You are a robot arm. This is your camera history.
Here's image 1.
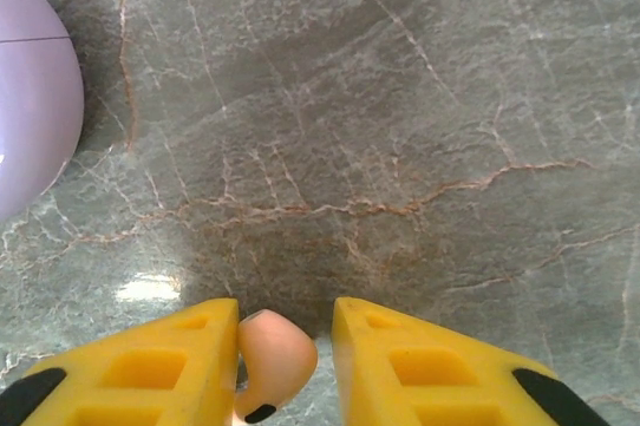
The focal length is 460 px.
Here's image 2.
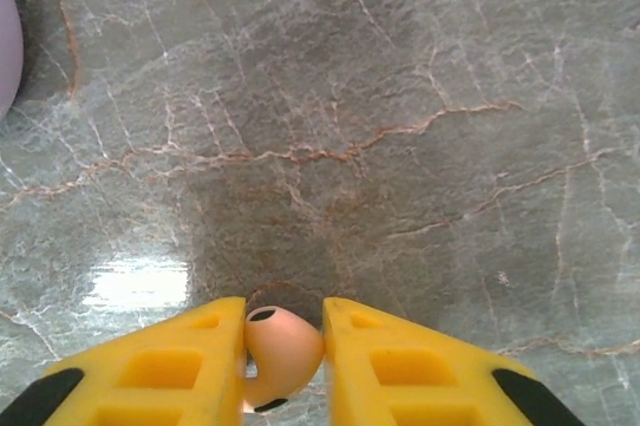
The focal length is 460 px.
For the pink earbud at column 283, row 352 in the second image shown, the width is 1.3 centimetres.
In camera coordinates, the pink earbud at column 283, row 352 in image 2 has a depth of 8.5 centimetres.
